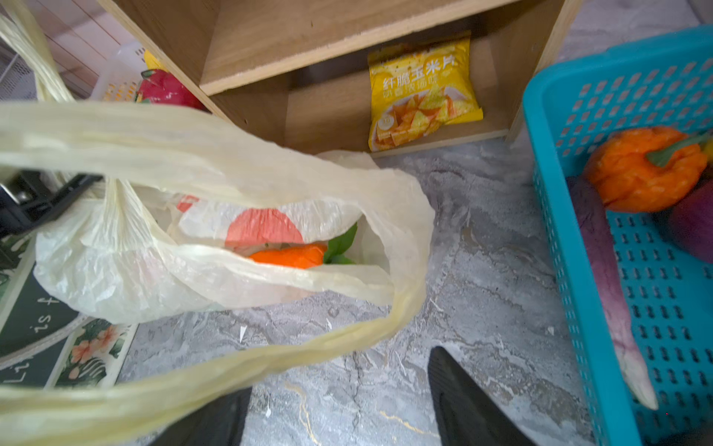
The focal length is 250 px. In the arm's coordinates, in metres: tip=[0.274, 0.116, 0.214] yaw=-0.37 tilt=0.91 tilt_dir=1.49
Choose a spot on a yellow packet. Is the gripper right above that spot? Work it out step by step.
Yellow packet: pixel (422, 92)
Where the gripper would land: (400, 339)
Error right in the image: about 0.059 m
Error up in the image: about 0.265 m
Image right, in the arm's axes = (cos(yaw), sin(yaw)) = (cos(-0.37), sin(-0.37)) = (0.932, -0.362)
Image up, in the arm's axes = (-sin(yaw), cos(yaw)) = (0.362, 0.932)
Move = error right * image right + error up * image up = 0.059 * (0.932, -0.362) + 0.265 * (0.362, 0.932) = (0.151, 0.226) m
Target = tip + move = (0.274, 0.116) + (0.151, 0.226) = (0.425, 0.342) m
Distance to move = sqrt(0.151^2 + 0.226^2) = 0.272 m
Lined up (within 0.02 m)? 0.272 >= 0.02, so no
